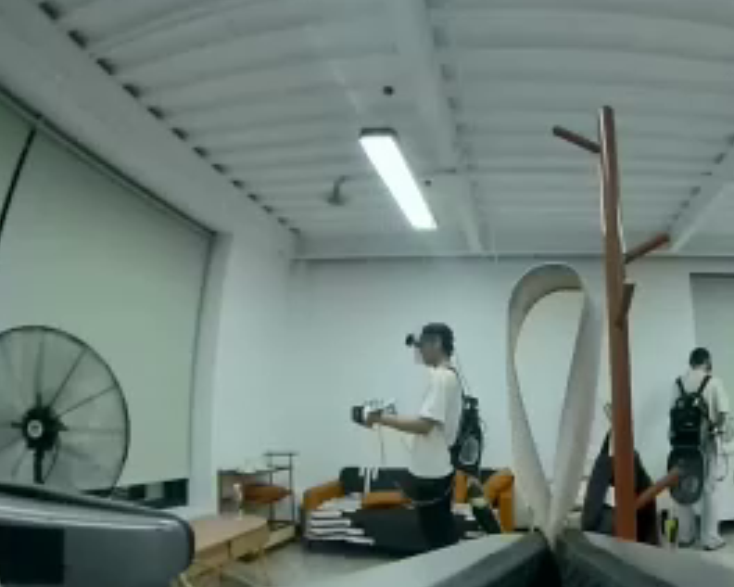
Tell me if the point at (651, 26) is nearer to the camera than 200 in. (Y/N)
Y
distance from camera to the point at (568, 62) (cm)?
243.3 cm
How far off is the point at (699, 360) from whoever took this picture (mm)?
3300 mm
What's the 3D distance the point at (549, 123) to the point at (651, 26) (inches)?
47.5 in
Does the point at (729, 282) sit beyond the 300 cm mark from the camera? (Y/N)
Y
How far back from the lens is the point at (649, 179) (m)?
3.446 m
